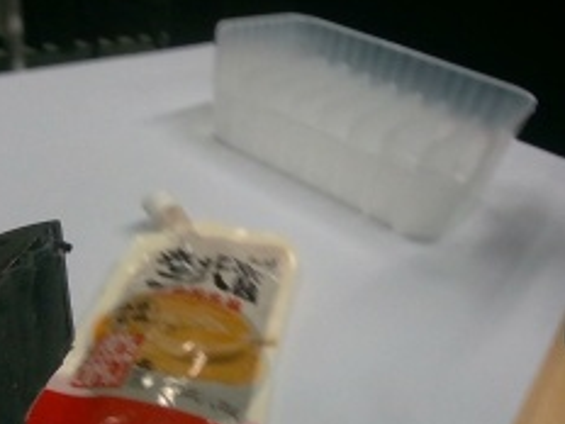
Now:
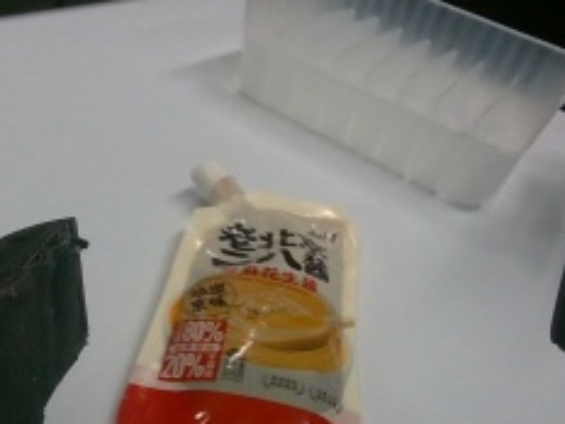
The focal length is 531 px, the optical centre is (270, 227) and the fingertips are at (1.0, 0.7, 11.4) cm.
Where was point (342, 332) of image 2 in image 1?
[260, 350]
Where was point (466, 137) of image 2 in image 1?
[421, 172]
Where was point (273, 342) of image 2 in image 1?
[183, 355]
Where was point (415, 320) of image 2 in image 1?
[345, 342]
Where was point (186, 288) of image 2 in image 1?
[115, 306]
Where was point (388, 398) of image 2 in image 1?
[300, 411]
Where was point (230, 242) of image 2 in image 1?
[168, 265]
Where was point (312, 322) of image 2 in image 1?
[228, 339]
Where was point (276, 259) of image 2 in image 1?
[207, 282]
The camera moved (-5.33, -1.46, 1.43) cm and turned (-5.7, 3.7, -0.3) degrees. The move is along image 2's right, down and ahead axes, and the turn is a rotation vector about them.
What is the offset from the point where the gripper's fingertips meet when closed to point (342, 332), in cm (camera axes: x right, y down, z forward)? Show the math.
Match in image 1: (260, 350)
Lens distortion: small
Corrected for the turn = (260, 350) rotated by (5.7, -3.7, 0.3) degrees = (226, 296)
Shift in x = 226 − 342 = -116 px
Pixels from centre = 226 − 270 = -44 px
Depth = (focal length × move right − pixels from centre × move ahead) / shift = (531 × (-5.33) − (-44) × 1.43) / (-116) = (-2830.23 − (-62.92)) / (-116) = -2767.31 / (-116) = 23.9 cm
Right of the camera = (x − centre x) × depth / focal length = (342 − 270) × 23.9 / 531 = 3.2 cm
Down from the camera = (y − centre y) × depth / focal length = (332 − 227) × 23.9 / 531 = 4.7 cm
Offset = (right, down, depth) − fingertips = (3.2, 4.7, 23.9) − (1.0, 0.7, 11.4) = (2.2, 4.0, 12.5) cm
Would the fingertips close on that exact spot? no
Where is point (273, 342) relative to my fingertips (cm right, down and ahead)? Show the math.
Match in image 1: (183, 355)
Lens distortion: small
Corrected for the turn = (183, 355) rotated by (5.7, -3.7, 0.3) degrees = (149, 301)
Shift in x = 149 − 273 = -124 px
Pixels from centre = 149 − 270 = -121 px
Depth = (focal length × move right − pixels from centre × move ahead) / shift = (531 × (-5.33) − (-121) × 1.43) / (-124) = (-2830.23 − (-173.03)) / (-124) = -2657.2 / (-124) = 21.4 cm
Right of the camera = (x − centre x) × depth / focal length = (273 − 270) × 21.4 / 531 = 0.1 cm
Down from the camera = (y − centre y) × depth / focal length = (342 − 227) × 21.4 / 531 = 4.6 cm
Offset = (right, down, depth) − fingertips = (0.1, 4.6, 21.4) − (1.0, 0.7, 11.4) = (-0.9, 3.9, 10.0) cm
Would the fingertips close on that exact spot? no
